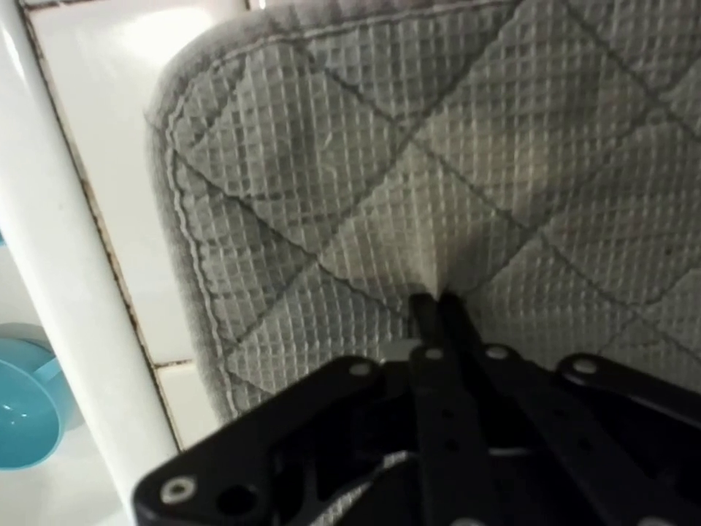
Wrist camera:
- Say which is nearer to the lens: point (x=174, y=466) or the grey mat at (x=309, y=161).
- point (x=174, y=466)
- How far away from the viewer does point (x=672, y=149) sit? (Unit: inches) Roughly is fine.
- about 6 in
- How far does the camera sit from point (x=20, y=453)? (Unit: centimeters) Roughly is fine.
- about 39 cm
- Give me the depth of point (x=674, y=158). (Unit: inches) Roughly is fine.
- about 6 in
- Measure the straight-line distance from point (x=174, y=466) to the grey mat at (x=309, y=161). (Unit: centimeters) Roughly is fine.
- about 8 cm
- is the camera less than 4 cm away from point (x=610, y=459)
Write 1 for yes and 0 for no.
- 0
